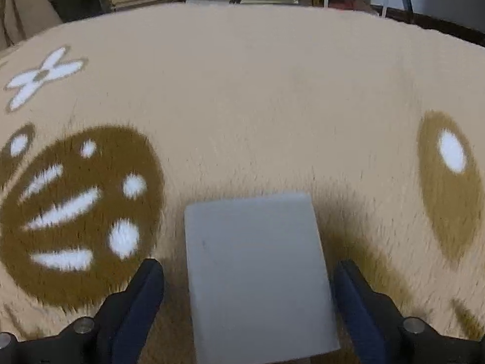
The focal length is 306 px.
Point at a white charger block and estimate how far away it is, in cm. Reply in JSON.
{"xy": [257, 278], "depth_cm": 10.0}
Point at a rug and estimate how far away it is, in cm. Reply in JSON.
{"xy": [249, 95], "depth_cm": 18.6}
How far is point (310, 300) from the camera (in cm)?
9.6
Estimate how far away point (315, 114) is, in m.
0.174
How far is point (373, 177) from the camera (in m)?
0.147
